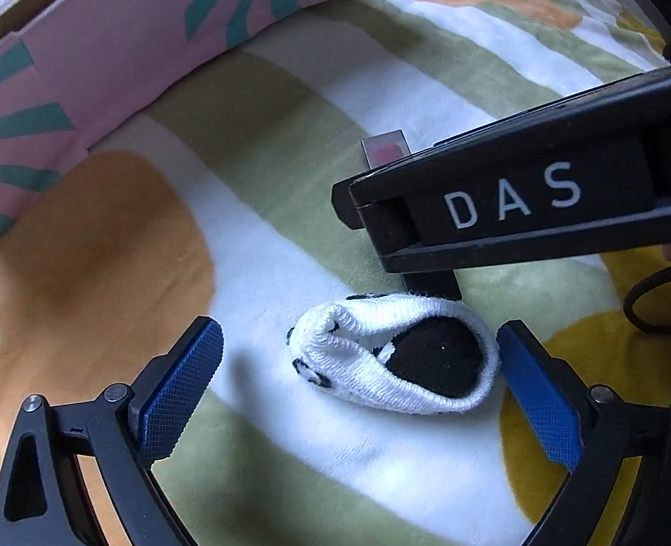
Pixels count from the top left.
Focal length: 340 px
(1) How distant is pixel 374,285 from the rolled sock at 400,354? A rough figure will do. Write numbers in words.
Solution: five centimetres
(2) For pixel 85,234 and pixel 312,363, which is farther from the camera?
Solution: pixel 85,234
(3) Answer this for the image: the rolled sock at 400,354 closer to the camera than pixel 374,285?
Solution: yep
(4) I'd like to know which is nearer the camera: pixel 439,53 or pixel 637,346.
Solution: pixel 637,346
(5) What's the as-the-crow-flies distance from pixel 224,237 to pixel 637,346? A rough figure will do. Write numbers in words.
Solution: twenty centimetres
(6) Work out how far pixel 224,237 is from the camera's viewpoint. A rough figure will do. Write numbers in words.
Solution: fourteen centimetres
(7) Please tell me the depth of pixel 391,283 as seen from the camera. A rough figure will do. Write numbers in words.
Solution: fourteen centimetres
